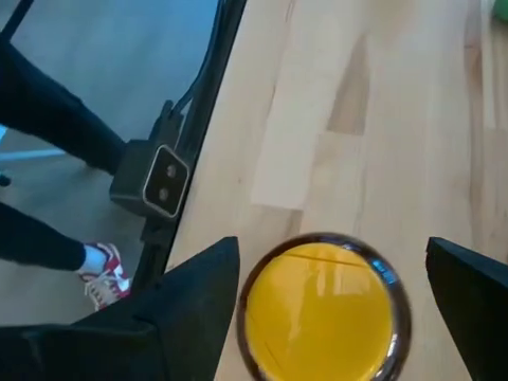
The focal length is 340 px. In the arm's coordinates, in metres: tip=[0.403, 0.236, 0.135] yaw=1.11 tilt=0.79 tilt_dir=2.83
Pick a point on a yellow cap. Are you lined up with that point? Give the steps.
Yellow cap: at (319, 302)
Where the gripper would land if it went straight down: (341, 256)
Gap right in the picture ≈ -0.007 m
Gap up in the picture ≈ -0.015 m
Picture right, in the arm's axes = (cos(yaw), sin(yaw)) = (cos(1.11), sin(1.11)) = (0.445, 0.896)
Picture up, in the arm's axes = (-sin(yaw), cos(yaw)) = (-0.896, 0.445)
Move = gap right · picture right + gap up · picture up = -0.007 · (0.445, 0.896) + (-0.015) · (-0.896, 0.445) = (0.010, -0.013) m
New position = tip + move = (0.403, 0.236) + (0.010, -0.013) = (0.413, 0.223) m
Length of the move = √(0.010² + (-0.013)²) = 0.016 m
Lined up (within 0.02 m)? 0.016 < 0.02, so yes
